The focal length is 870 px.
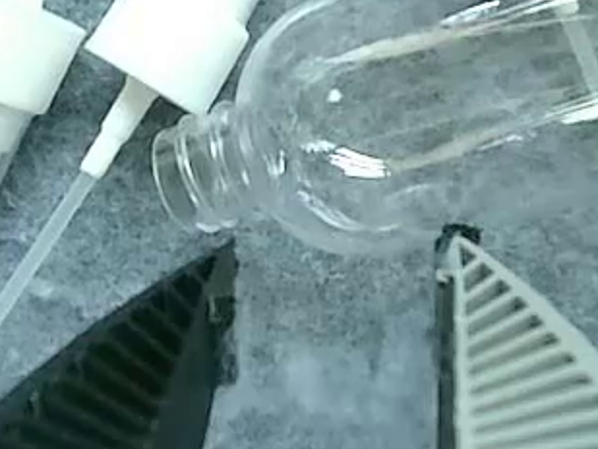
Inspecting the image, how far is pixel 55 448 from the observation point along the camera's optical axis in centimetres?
9.0

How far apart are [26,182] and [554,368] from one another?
0.324 ft

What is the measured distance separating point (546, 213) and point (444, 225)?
18 millimetres

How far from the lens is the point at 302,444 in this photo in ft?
0.52

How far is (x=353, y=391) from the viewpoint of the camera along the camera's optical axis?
0.16m

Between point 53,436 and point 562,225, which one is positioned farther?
point 562,225

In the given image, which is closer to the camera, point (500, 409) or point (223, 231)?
point (500, 409)

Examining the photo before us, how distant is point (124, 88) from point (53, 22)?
0.02m

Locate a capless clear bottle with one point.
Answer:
[463,128]

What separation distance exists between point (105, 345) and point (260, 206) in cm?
5.1

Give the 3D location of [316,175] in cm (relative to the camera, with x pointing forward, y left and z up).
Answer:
(15.0, -0.3, 0.9)

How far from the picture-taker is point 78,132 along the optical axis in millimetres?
158

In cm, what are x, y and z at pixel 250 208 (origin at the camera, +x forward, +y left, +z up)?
(15.3, 0.8, 0.3)

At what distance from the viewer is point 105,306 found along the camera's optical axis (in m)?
0.16

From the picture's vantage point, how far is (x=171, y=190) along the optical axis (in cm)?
15.5

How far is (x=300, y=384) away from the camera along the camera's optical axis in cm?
15.7

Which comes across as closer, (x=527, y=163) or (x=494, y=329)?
(x=494, y=329)

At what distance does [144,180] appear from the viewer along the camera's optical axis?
0.16m
